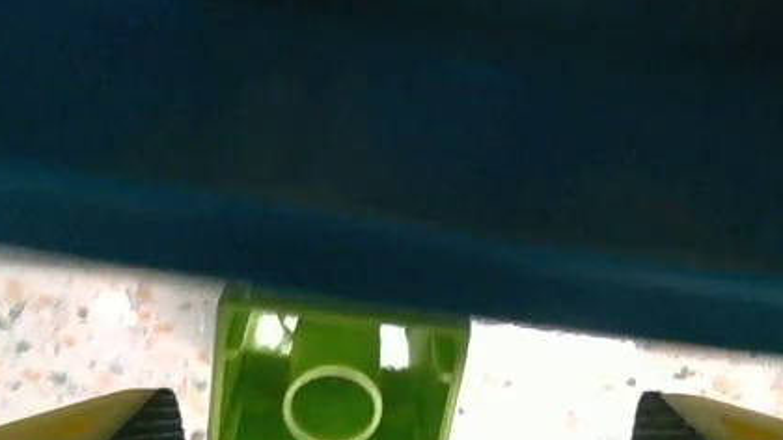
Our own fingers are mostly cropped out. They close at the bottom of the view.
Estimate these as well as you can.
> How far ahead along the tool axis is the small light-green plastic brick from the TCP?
0.5 cm
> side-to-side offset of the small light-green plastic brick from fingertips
Left 0.9 cm
